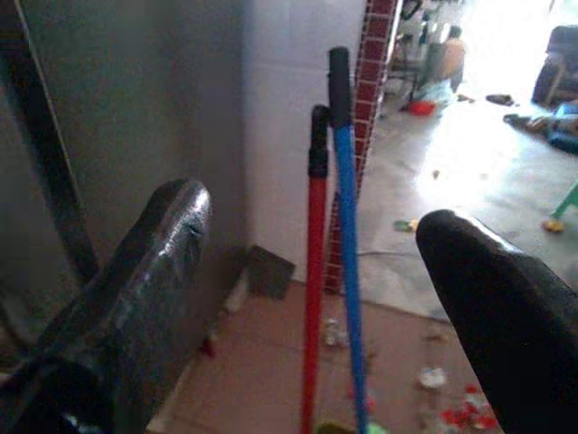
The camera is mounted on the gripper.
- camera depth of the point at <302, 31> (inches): 36.0
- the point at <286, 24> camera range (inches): 36.2
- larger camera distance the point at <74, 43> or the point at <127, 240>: point at <74, 43>
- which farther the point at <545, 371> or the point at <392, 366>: point at <392, 366>
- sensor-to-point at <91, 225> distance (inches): 20.6
